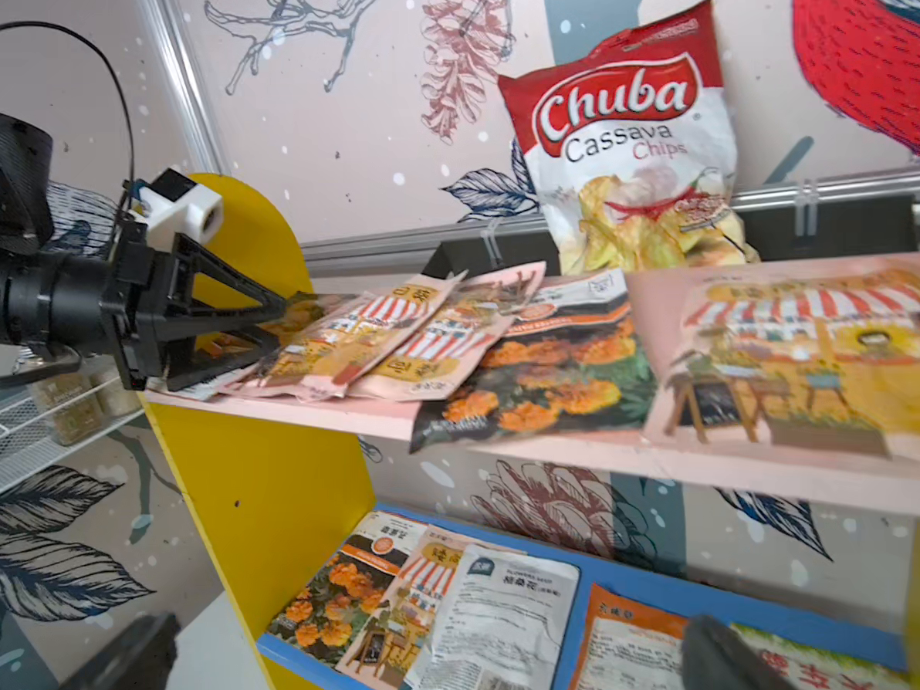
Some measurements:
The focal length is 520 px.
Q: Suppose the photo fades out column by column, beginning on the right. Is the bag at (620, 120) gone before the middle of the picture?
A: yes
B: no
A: A
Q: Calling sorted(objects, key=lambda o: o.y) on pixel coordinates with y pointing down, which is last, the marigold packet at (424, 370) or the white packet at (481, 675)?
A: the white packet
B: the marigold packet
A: A
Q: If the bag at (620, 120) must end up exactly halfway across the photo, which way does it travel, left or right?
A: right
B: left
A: B
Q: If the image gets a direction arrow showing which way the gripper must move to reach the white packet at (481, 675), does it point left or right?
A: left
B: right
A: B
